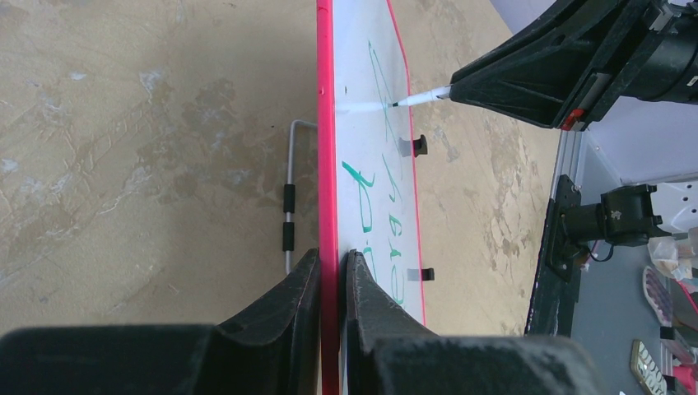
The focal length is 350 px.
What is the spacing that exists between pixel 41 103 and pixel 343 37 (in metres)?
0.217

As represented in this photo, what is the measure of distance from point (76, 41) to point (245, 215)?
17.5 centimetres

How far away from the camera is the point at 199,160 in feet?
0.950

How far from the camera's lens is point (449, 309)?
1.427 feet

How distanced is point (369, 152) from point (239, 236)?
155mm

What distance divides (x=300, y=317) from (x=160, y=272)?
0.221 m

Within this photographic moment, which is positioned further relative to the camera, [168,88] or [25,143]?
[168,88]

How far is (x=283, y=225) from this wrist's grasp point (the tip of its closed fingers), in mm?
180

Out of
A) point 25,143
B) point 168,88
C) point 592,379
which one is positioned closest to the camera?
point 592,379

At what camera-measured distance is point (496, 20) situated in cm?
64.6

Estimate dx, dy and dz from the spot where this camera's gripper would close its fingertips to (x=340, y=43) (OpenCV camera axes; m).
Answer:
(0.001, -0.096, 0.013)

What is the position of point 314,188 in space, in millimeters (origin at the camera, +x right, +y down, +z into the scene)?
(-39, -12, 348)

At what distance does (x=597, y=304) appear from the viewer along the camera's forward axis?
25.97 inches

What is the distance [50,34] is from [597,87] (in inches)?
14.80

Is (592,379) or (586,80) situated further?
(586,80)

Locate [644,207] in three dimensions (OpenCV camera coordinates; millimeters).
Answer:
(423, 11, 511)

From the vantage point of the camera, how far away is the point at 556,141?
0.705 metres

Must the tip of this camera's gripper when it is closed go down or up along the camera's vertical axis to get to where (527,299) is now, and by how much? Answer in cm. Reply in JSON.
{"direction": "down", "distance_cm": 12.7}

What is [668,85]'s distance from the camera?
0.741 ft

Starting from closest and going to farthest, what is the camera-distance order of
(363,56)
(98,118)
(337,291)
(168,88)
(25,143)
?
(337,291) < (363,56) < (25,143) < (98,118) < (168,88)

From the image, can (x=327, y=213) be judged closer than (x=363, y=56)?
Yes

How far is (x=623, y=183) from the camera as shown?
87.8cm

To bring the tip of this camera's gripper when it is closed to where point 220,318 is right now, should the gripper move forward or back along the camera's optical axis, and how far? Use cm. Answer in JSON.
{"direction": "forward", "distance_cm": 12.9}

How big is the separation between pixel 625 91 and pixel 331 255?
23.8 centimetres

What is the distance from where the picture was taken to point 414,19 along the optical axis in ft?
1.635

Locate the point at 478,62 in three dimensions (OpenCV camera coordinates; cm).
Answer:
(9.4, -10.5, 26.7)

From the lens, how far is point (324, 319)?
0.117 meters
